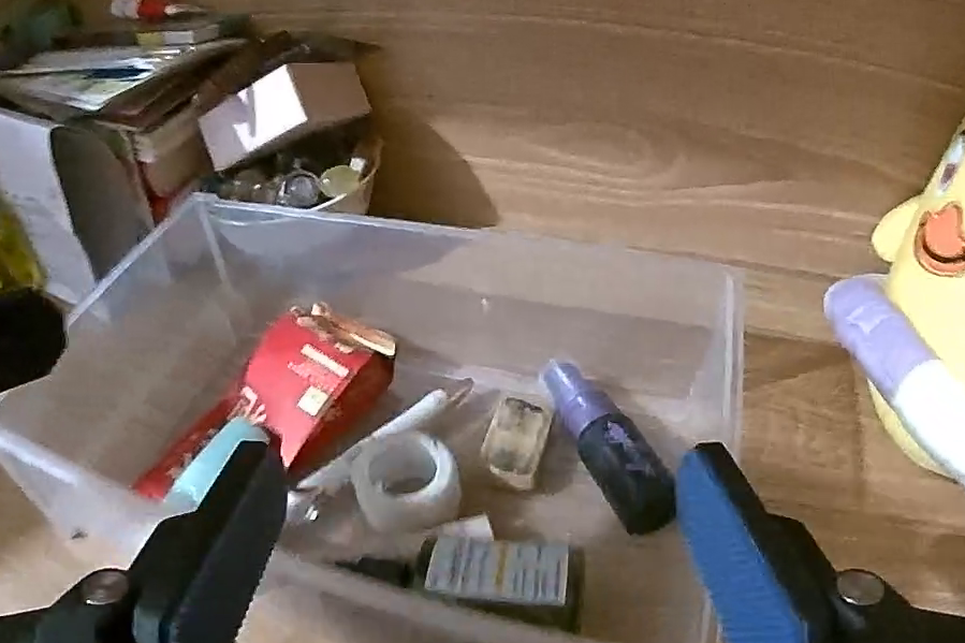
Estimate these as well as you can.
> Seen from the camera, does the dark labelled bottle at pixel column 501, row 569 have to move closer or farther to get over to the red carton at pixel column 287, row 403?
farther
> which way does the dark labelled bottle at pixel column 501, row 569 need to move to get to the red carton at pixel column 287, row 403? left or right?
left
> in this photo, which way does the purple marker at pixel column 614, row 448 have to slide to end up at the red carton at pixel column 287, row 403: right or left?
left
> From this view, does the purple marker at pixel column 614, row 448 appear wider than 1 centimeter? Return a boolean.
true
> Relative to the photo, should the dark labelled bottle at pixel column 501, row 569 be pushed down or up so it arrives at the purple marker at pixel column 614, row 448?
up
> Moving the red carton at pixel column 287, row 403 toward the dark labelled bottle at pixel column 501, row 569: up or down, as seen in the picture?
down
